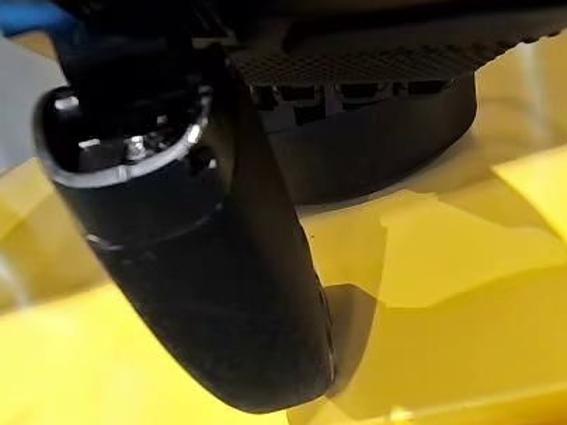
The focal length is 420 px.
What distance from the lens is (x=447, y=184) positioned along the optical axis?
6.30 inches

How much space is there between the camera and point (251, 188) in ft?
0.220

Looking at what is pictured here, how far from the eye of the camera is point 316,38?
0.190ft

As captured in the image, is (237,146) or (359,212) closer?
(237,146)

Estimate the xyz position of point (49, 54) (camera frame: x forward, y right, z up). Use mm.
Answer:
(58, -31, 21)

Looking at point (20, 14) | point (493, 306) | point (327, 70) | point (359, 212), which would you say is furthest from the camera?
point (359, 212)

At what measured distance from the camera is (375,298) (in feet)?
0.413

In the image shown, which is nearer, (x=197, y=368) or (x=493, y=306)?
(x=197, y=368)

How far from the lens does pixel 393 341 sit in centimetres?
11.2

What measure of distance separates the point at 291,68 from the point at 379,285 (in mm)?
79

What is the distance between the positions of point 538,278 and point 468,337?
0.088ft

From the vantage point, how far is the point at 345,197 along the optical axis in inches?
6.96

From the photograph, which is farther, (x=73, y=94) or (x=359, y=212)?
(x=359, y=212)

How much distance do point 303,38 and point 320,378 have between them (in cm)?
7.0

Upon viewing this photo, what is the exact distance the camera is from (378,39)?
59 millimetres

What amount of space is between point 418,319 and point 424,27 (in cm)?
8.2

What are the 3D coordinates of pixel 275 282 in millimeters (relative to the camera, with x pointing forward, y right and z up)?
(72, -1, -12)

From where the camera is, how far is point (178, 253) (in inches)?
2.44

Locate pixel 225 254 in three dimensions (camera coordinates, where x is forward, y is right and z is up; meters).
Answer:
(0.065, -0.009, -0.006)

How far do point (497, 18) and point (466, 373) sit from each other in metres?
0.080

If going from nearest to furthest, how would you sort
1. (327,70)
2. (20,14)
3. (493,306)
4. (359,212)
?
(20,14), (327,70), (493,306), (359,212)

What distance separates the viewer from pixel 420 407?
97 millimetres
